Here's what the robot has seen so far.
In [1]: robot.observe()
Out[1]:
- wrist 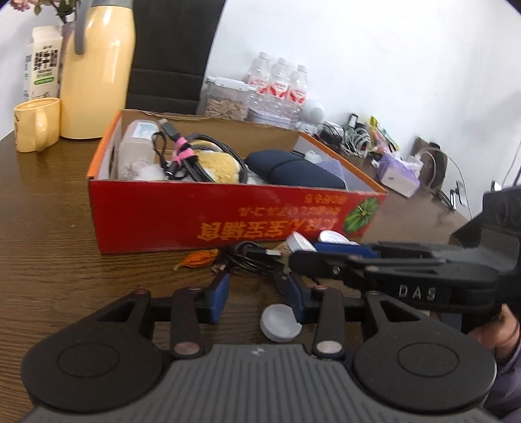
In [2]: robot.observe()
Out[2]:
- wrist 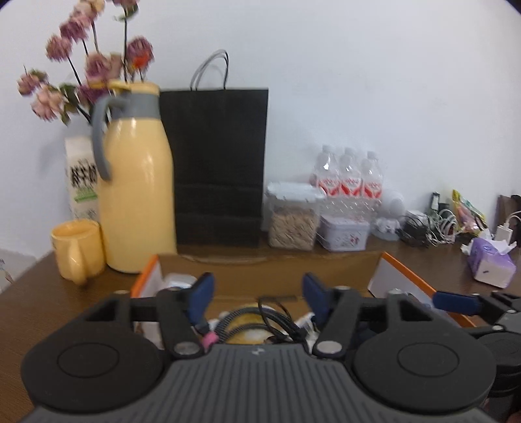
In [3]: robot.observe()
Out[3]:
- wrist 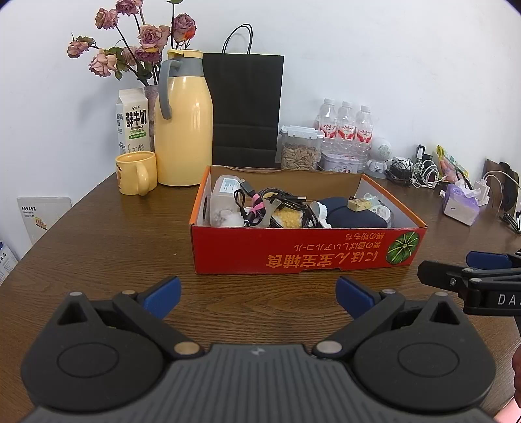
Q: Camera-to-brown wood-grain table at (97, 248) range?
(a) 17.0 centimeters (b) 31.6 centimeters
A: (b)
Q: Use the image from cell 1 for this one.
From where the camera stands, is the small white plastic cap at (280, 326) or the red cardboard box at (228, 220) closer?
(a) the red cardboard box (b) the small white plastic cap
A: (b)
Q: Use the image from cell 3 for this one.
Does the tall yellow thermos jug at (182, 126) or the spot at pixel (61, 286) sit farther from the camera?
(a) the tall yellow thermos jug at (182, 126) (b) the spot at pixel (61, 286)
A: (a)
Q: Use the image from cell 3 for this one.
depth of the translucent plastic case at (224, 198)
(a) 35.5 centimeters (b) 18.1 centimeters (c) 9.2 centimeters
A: (a)
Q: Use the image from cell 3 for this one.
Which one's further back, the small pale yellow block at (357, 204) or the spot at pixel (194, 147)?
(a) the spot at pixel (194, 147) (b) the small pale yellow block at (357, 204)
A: (a)
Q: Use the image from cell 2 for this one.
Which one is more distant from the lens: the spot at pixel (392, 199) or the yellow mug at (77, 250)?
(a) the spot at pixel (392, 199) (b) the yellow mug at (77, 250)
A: (a)
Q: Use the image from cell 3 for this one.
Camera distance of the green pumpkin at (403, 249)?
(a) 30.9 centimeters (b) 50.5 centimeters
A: (a)
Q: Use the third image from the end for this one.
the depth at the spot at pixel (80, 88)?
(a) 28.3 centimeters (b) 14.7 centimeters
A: (a)
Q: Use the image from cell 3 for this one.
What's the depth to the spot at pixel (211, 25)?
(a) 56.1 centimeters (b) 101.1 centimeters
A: (a)
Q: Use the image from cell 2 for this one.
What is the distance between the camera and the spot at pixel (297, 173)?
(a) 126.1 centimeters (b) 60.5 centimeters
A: (b)
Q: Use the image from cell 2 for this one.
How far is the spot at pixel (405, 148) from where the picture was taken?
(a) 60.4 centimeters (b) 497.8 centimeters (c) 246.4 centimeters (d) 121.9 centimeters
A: (a)
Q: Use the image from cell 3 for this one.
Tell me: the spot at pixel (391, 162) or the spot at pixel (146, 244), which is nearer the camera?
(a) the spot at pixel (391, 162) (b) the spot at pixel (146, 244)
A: (b)
